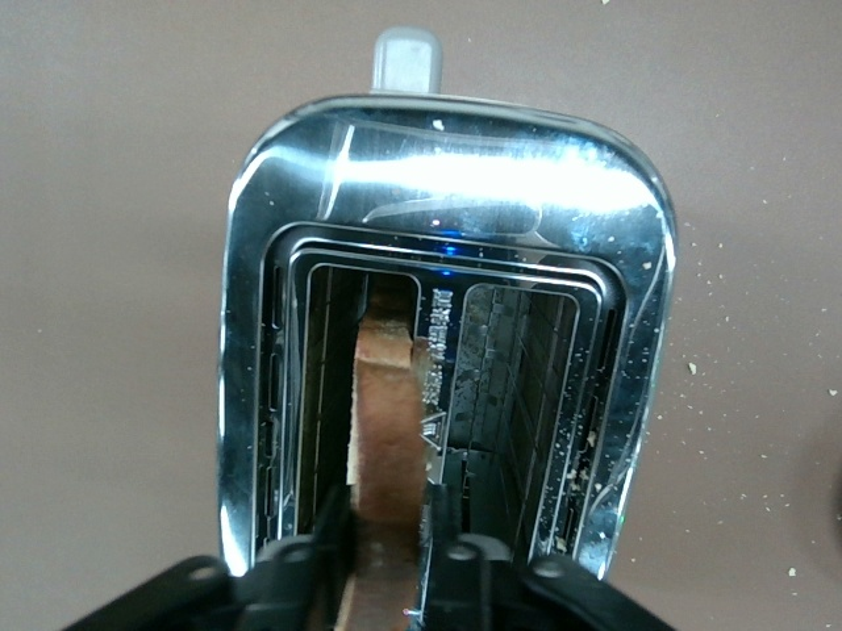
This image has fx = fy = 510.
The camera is 34.5 cm above the table.
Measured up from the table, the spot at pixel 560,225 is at 18.3 cm.
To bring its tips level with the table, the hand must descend 20.2 cm.
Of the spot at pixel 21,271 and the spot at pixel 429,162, the spot at pixel 21,271 is lower.
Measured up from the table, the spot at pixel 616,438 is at 18.1 cm.
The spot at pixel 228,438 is 18.3 cm above the table.
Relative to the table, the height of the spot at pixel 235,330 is 18.3 cm.
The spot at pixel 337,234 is 18.3 cm above the table.
